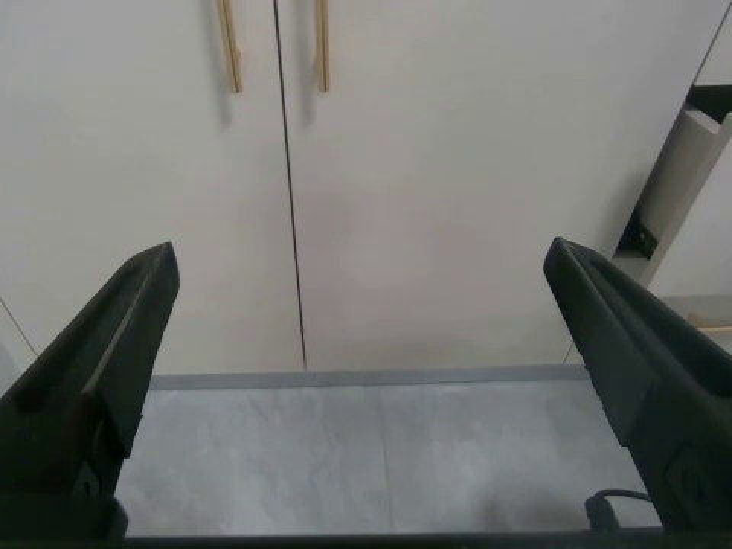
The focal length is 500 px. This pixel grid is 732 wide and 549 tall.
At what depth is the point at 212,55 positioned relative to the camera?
0.456 m

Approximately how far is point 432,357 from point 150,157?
504 millimetres

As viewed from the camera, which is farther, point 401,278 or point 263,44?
point 401,278

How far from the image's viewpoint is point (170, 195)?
54.9 cm

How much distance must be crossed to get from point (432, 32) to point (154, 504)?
0.750m

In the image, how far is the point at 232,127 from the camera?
1.658 feet

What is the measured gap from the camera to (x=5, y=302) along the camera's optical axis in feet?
2.042

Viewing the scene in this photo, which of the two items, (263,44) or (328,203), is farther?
(328,203)

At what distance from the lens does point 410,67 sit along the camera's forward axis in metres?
0.487

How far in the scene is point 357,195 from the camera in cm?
58.0

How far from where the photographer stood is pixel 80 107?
0.471 meters

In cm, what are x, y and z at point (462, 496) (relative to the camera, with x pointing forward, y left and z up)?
(78.0, -15.0, -34.6)

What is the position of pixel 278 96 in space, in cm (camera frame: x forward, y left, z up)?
(49.2, 8.8, 17.7)

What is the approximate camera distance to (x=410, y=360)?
79.5 cm

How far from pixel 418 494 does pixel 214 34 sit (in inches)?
27.21

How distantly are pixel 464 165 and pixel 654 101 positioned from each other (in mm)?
201

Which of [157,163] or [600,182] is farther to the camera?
[600,182]
